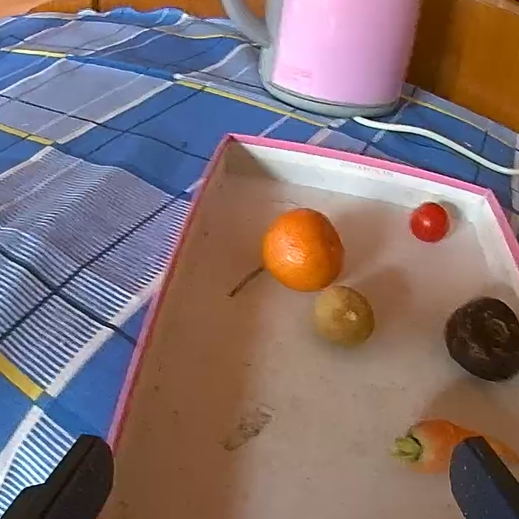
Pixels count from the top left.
in this photo, which way does the orange at x=302, y=245 have to slide to end up at the small red fruit at x=428, y=218: right or left?
Answer:
right
Is the orange at x=302, y=245 too wide to fit between gripper fingers that open to 1.9cm? Return a boolean.
Answer:
True
